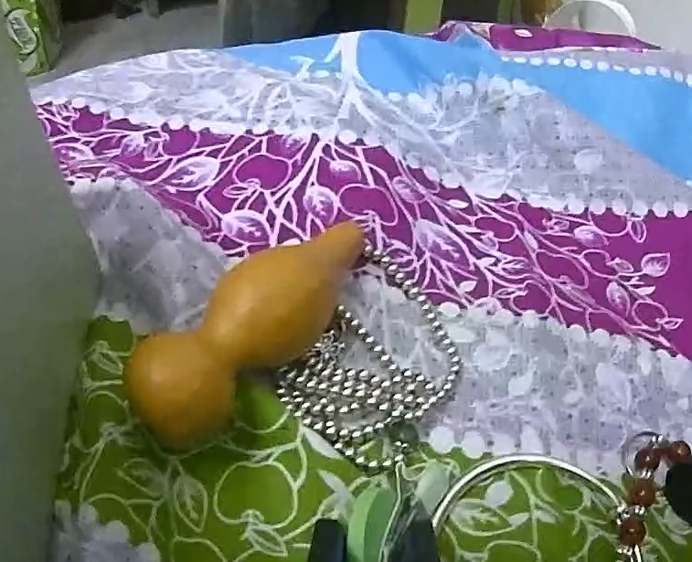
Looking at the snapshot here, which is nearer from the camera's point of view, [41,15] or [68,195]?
[68,195]

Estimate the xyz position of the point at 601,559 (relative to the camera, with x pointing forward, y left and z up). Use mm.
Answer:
(121, -66, -69)

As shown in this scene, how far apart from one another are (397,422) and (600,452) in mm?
61

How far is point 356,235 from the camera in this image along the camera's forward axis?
0.544ft

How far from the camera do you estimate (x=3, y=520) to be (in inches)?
3.69

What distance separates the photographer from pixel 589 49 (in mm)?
275

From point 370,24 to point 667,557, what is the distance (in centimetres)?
65.4

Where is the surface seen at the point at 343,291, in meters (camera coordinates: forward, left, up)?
(0.168, 0.001, -0.003)

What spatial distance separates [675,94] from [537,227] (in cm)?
13.3

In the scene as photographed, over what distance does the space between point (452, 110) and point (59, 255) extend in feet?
0.565

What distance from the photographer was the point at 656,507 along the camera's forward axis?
132mm

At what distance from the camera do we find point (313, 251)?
15.1cm

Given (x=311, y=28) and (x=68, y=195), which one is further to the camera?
(x=311, y=28)

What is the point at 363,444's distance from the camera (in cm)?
13.6

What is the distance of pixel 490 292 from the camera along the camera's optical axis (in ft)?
0.592

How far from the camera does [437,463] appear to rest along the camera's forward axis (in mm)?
138

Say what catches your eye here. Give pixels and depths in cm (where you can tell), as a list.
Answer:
- green pendant (378,536): 11.2 cm
- silver ball chain (378,376)
- gourd ornament (232,340): 12.8 cm

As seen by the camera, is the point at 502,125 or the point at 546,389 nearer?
the point at 546,389
